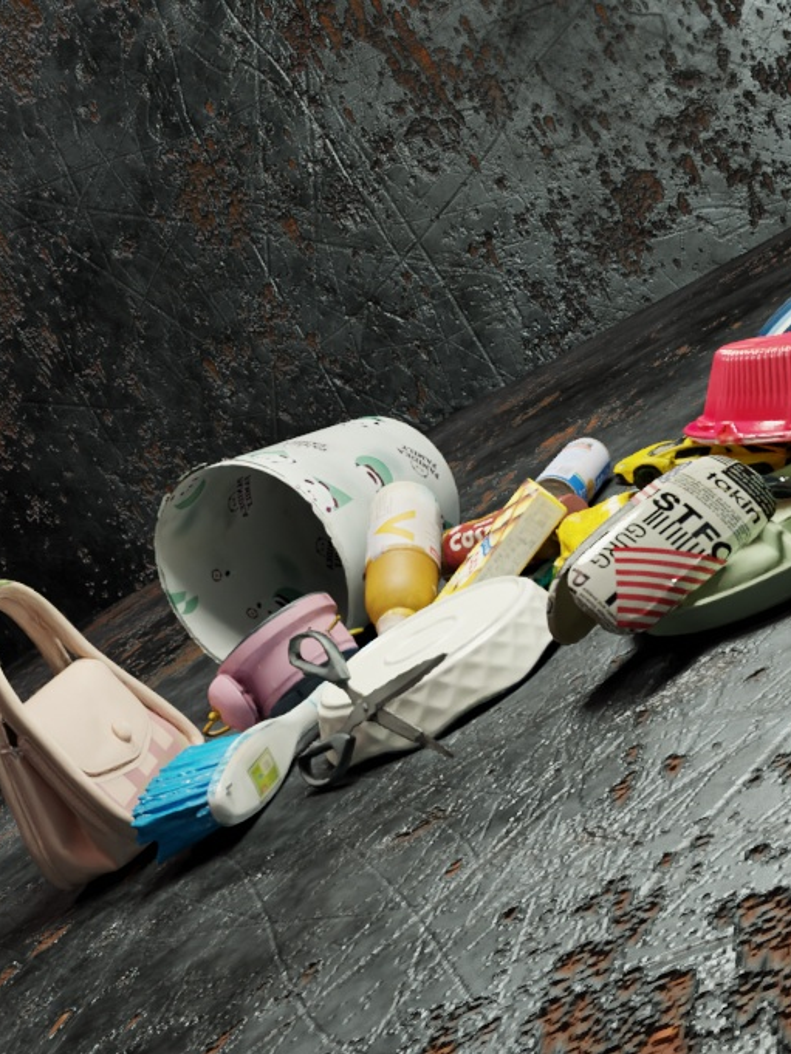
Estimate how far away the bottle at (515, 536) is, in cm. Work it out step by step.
Edge pixels: (442, 590), (581, 499)
True size: about 15.1 cm
Size in the image = sqrt((581 - 442)^2 + (590 - 499)^2) = 166 px
Focal length: about 1420 px
Distance = focal length * true size / size in the image = 1420 * 15.1 / 166 = 129.2 cm
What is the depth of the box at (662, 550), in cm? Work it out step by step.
Edge pixels: (554, 640), (750, 469)
True size: about 16.0 cm
Size in the image = sqrt((750 - 554)^2 + (640 - 469)^2) = 260 px
Distance = focal length * true size / size in the image = 1420 * 16.0 / 260 = 87.4 cm
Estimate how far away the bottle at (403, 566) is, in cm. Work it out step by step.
Edge pixels: (404, 481), (395, 625)
True size: about 13.0 cm
Size in the image = sqrt((404 - 395)^2 + (625 - 481)^2) = 144 px
Distance = focal length * true size / size in the image = 1420 * 13.0 / 144 = 128.2 cm
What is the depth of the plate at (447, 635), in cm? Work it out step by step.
Edge pixels: (315, 743), (547, 593)
True size: about 20.3 cm
Size in the image = sqrt((547 - 315)^2 + (743 - 593)^2) = 276 px
Distance = focal length * true size / size in the image = 1420 * 20.3 / 276 = 104.4 cm
